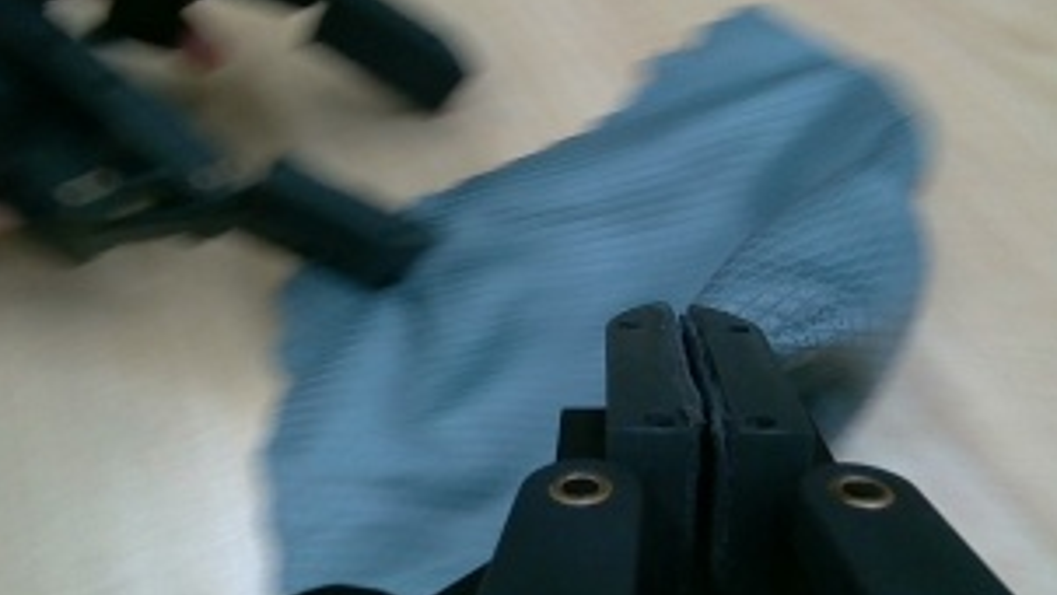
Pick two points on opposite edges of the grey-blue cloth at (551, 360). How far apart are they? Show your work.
Actual size ≈ 18.5 cm
Opposite edges: (275, 528), (919, 139)
Size in the image = √((919 − 275)² + (528 − 139)²) = 752 px
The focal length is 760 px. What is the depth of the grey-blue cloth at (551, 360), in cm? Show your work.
Depth = focal length × actual size / size in the image = 760 × 18.5 / 752 = 18.7 cm
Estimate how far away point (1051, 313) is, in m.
0.183
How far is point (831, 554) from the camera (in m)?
0.066
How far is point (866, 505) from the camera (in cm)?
7.1
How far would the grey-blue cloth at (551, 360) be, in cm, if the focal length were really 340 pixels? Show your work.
Depth = focal length × actual size / size in the image = 340 × 18.5 / 752 = 8.4 cm
